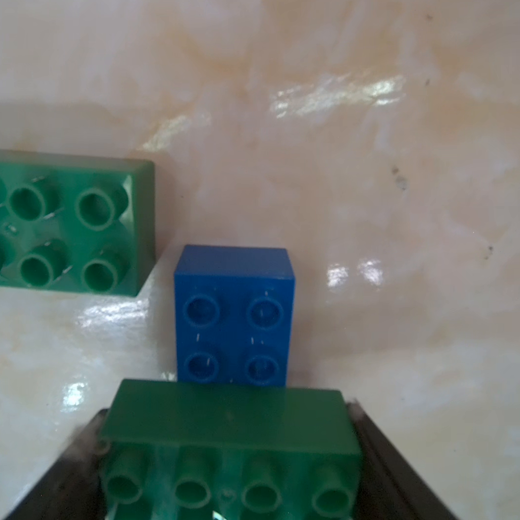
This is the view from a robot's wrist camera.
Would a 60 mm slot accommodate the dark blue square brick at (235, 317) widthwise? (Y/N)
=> Y
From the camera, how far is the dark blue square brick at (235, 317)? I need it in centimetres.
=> Approx. 8.5 cm
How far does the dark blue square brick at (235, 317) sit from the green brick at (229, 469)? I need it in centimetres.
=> Approx. 3.3 cm
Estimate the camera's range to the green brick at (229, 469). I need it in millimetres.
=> Approx. 79 mm
